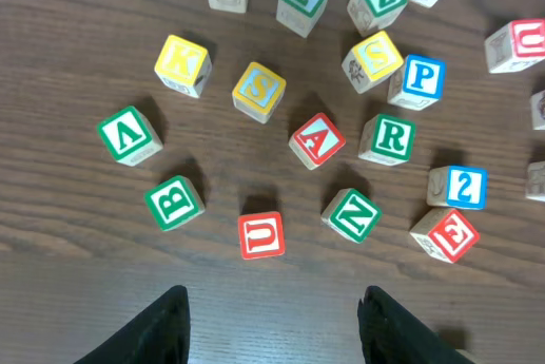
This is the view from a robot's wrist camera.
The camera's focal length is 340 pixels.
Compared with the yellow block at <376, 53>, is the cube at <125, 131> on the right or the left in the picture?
left
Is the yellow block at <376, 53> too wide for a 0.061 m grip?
no
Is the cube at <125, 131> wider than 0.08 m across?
no
